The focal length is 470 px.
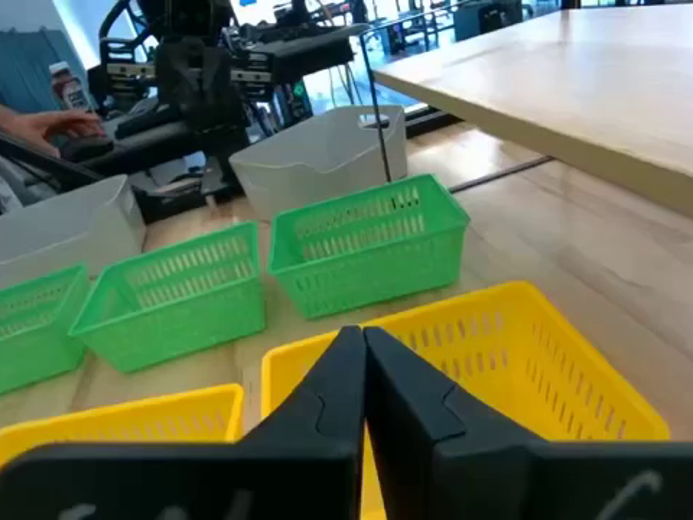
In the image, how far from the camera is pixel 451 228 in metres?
0.343

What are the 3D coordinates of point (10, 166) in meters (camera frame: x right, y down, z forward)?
(-0.502, -0.139, 0.668)

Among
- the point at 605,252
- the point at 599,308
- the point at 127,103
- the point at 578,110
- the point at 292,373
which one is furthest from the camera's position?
the point at 127,103

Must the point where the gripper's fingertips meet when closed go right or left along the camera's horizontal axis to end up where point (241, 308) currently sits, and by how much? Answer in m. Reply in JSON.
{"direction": "left", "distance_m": 0.086}

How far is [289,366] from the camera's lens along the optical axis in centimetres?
26.7

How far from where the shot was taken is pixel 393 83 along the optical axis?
0.379 meters

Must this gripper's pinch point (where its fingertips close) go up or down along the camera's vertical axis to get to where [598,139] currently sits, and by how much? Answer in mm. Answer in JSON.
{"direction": "up", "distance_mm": 63}

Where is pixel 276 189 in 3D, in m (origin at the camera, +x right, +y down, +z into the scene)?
(-0.079, -0.078, 0.523)

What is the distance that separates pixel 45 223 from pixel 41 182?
11.9cm

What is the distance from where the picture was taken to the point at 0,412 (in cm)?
37.0

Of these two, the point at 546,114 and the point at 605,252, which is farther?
the point at 605,252

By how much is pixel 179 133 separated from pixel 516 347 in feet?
2.913

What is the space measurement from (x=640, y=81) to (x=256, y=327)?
0.956 ft

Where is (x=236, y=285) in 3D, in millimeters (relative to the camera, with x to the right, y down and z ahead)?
(-83, 19, 346)

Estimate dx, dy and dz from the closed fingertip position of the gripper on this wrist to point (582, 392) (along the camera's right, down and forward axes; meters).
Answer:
(0.102, 0.040, 0.107)

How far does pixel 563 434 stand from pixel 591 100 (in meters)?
0.158

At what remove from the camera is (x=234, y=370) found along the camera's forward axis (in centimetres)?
35.0

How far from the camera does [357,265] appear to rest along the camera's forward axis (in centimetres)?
35.1

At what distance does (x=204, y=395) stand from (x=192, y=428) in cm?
2.4

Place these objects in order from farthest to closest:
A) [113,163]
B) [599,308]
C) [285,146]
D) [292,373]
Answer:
1. [113,163]
2. [285,146]
3. [599,308]
4. [292,373]

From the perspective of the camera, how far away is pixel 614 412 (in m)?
0.194

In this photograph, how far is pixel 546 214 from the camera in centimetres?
44.1

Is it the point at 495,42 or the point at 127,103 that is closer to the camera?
the point at 495,42

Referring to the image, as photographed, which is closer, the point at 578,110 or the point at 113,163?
the point at 578,110

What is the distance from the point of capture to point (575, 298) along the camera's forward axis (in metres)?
0.332

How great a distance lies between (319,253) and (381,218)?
0.067 meters

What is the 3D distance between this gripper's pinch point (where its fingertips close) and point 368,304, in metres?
0.269
